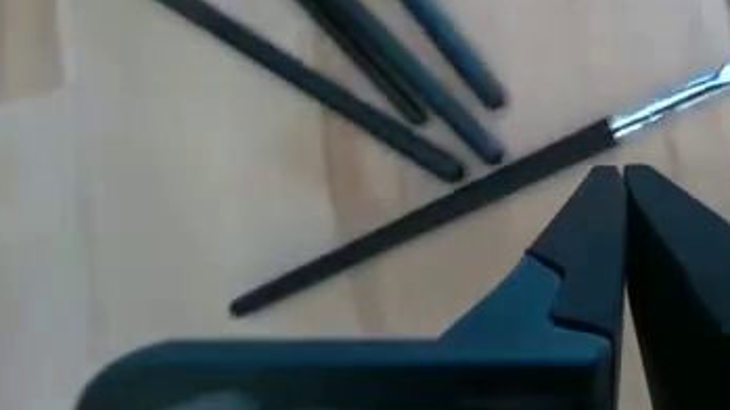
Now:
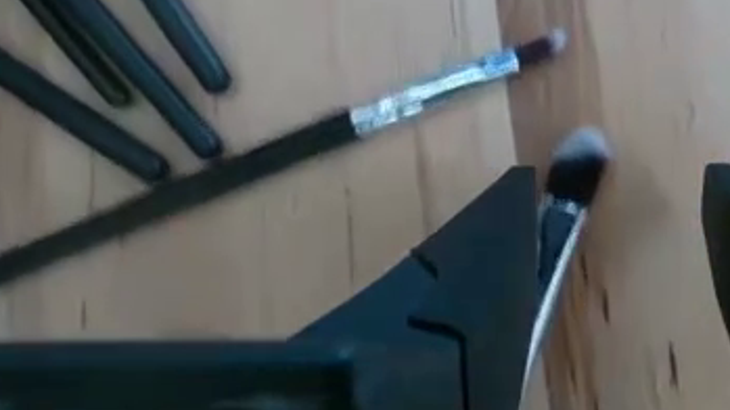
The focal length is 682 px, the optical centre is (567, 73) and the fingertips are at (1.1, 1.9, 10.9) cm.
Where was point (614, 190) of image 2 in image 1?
out of view
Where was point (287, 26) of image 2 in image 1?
[546, 48]
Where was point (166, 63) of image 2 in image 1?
[453, 88]
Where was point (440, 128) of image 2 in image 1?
[687, 131]
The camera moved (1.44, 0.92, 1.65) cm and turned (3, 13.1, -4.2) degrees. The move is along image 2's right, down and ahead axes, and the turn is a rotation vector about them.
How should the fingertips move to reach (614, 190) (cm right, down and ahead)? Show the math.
In image 1: out of view, so can't triangulate
Depth ≈ 11.8 cm
Right of the camera = (x − centre x) × depth / focal length = (614 − 567) × 11.8 / 682 = 0.8 cm
Down from the camera = (y − centre y) × depth / focal length = (190 − 73) × 11.8 / 682 = 2.0 cm
Offset = (right, down, depth) − fingertips = (0.8, 2.0, 11.8) − (1.1, 1.9, 10.9) = (-0.3, 0.1, 0.9) cm
Between the fingers? maybe
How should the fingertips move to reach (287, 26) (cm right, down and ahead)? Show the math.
In image 1: (546, 48)
Lens distortion: small
With the camera's turn undone = (546, 48) rotated by (-3, -13.1, 4.2) degrees = (387, 76)
Shift in x = 387 − 287 = 100 px
Pixels from centre = 387 − 567 = -180 px
Depth = (focal length × move right − pixels from centre × move ahead) / shift = (682 × 1.44 − (-180) × 1.65) / 100 = (982.08 − (-297)) / 100 = 1279.08 / 100 = 12.8 cm
Right of the camera = (x − centre x) × depth / focal length = (287 − 567) × 12.8 / 682 = -5.3 cm
Down from the camera = (y − centre y) × depth / focal length = (26 − 73) × 12.8 / 682 = -0.9 cm
Offset = (right, down, depth) − fingertips = (-5.3, -0.9, 12.8) − (1.1, 1.9, 10.9) = (-6.4, -2.8, 1.9) cm
Between the fingers? no
